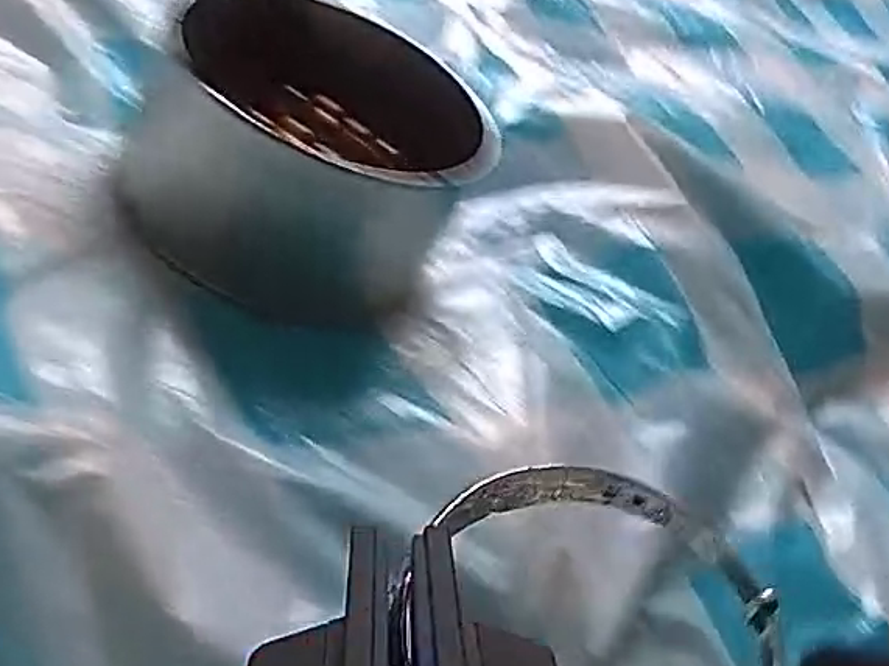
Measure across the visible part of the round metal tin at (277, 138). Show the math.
True span ≈ 8.2 cm
Edges: (166, 71), (440, 236)
Apparent span = √((440 − 166)² + (236 − 71)²) = 320 px
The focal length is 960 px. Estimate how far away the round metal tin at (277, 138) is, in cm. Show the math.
Distance from the camera = focal length × true span / apparent span = 960 × 8.2 / 320 = 24.6 cm
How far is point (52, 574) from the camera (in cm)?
15.2
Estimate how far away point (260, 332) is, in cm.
23.9
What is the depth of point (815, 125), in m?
0.488
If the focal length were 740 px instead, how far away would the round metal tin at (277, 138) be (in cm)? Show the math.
Distance from the camera = focal length × true span / apparent span = 740 × 8.2 / 320 = 19.0 cm
